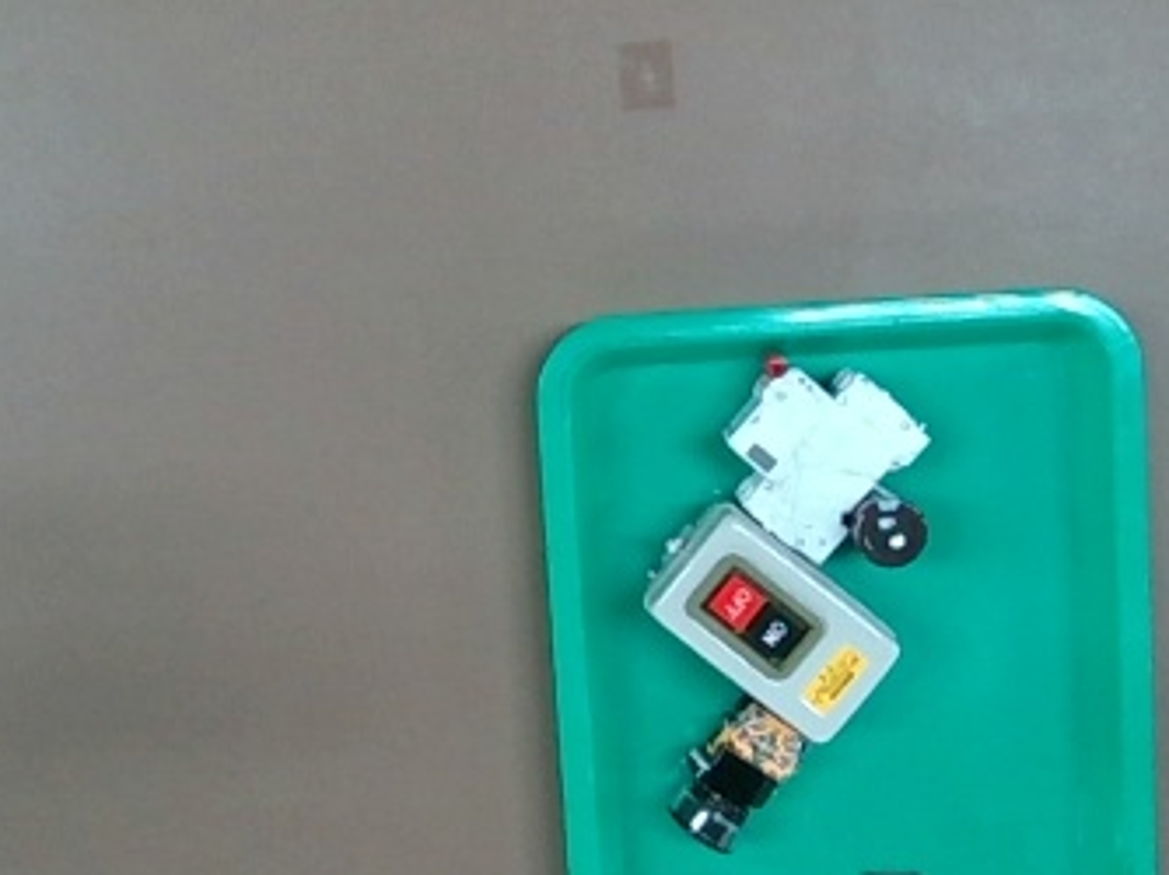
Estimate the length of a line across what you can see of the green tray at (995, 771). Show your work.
True size ~ 26.5 cm
Edge pixels: (559, 685), (1150, 652)
Size in the image = sqrt((1150 - 559)**2 + (685 - 652)**2) = 592 px
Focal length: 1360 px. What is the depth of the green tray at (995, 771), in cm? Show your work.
Depth = focal length * true size / size in the image = 1360 * 26.5 / 592 = 60.9 cm
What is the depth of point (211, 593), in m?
0.619
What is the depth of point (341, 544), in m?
0.617
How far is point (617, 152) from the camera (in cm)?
60.3
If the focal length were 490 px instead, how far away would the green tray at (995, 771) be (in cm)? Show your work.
Depth = focal length * true size / size in the image = 490 * 26.5 / 592 = 21.9 cm
